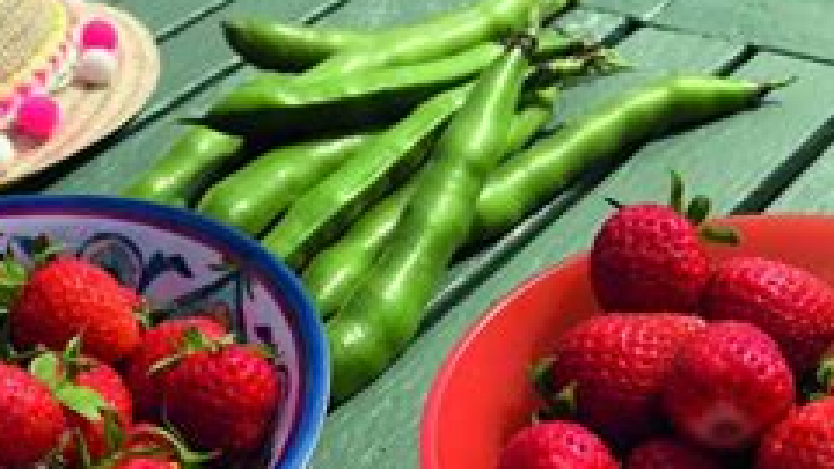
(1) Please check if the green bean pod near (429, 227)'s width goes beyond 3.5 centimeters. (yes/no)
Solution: No
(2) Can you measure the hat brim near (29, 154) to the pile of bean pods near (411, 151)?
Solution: Approx. 12.1 centimeters
